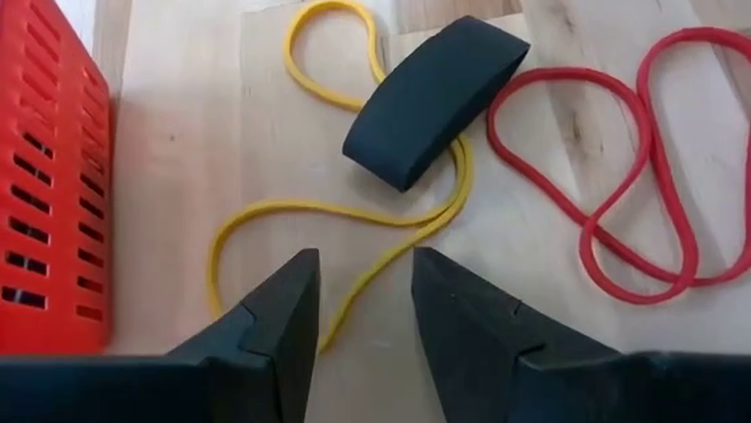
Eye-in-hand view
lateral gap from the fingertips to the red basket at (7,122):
left 77mm
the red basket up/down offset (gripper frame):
up 39mm
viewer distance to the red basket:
88mm
